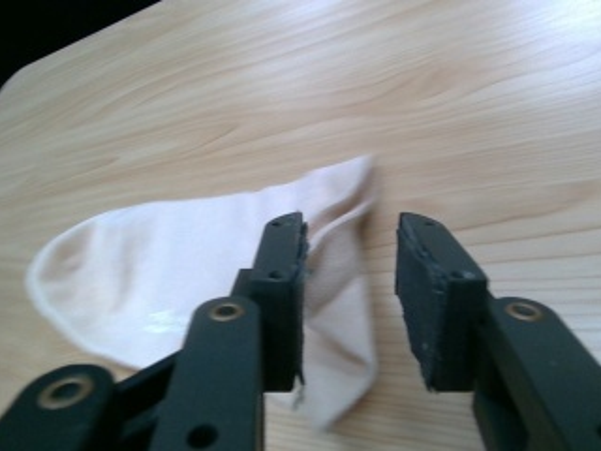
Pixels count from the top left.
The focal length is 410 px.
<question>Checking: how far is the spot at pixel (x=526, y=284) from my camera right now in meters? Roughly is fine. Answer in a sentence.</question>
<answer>From the viewpoint of this photo, the spot at pixel (x=526, y=284) is 0.11 metres away.</answer>
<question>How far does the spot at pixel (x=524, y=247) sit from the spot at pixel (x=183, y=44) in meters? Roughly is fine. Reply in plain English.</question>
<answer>Straight-line distance, the spot at pixel (x=183, y=44) to the spot at pixel (x=524, y=247): 0.28 metres.</answer>
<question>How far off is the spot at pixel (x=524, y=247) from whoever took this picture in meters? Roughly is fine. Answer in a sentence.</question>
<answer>In camera coordinates, the spot at pixel (x=524, y=247) has a depth of 0.12 metres.</answer>
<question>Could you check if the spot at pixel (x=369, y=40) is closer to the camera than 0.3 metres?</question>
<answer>yes</answer>
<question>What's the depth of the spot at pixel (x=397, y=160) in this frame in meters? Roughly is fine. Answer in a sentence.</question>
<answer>The z-distance from the camera to the spot at pixel (x=397, y=160) is 0.16 metres.</answer>
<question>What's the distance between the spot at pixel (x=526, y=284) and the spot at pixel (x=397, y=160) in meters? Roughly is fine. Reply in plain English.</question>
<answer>Straight-line distance, the spot at pixel (x=526, y=284) to the spot at pixel (x=397, y=160): 0.07 metres.</answer>
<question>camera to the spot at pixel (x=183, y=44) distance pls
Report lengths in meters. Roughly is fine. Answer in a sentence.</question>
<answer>The estimated depth of the spot at pixel (x=183, y=44) from the camera is 0.31 metres.</answer>
